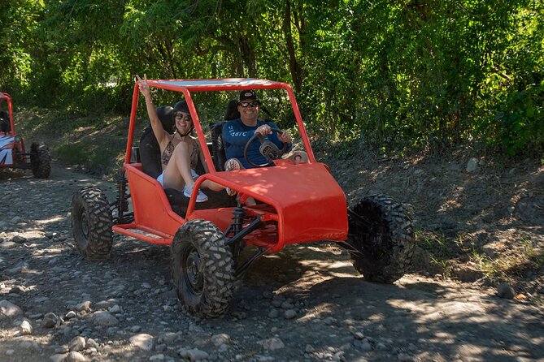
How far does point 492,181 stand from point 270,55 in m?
6.87

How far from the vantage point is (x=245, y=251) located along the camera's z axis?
7.23m

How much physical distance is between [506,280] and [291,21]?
7960mm

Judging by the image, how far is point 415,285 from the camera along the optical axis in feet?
20.0

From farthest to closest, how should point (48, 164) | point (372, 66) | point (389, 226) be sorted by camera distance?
point (48, 164) → point (372, 66) → point (389, 226)

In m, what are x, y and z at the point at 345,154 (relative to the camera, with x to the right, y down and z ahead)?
(1.01, -0.36, 9.95)

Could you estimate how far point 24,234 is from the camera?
7.97 metres

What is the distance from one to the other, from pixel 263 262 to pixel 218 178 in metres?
1.40

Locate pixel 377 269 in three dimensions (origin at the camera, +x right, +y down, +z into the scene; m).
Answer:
(0.85, 0.72, 5.82)

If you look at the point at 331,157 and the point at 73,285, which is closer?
the point at 73,285

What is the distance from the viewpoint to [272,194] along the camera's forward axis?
17.3 feet

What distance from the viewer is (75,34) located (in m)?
13.9

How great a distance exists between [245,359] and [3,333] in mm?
1716

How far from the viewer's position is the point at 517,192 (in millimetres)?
7035

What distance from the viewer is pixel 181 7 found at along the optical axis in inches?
446

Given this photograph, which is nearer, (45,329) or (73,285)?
(45,329)

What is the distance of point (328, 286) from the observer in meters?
5.89

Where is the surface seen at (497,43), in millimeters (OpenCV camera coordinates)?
(2331, -1426, 7480)

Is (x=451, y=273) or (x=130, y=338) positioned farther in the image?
(x=451, y=273)

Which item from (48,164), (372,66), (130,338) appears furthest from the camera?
(48,164)

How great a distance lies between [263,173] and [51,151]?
13135 millimetres

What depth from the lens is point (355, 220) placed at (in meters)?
5.93

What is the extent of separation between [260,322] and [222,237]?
67 cm
